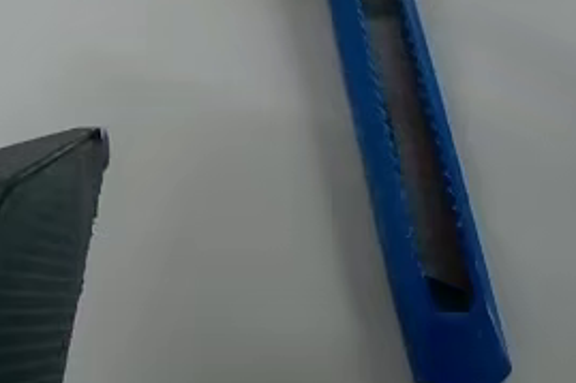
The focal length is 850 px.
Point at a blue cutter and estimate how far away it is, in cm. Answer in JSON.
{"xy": [429, 240], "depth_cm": 12.0}
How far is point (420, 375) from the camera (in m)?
0.11
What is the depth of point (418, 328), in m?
0.11
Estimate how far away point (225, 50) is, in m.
0.14
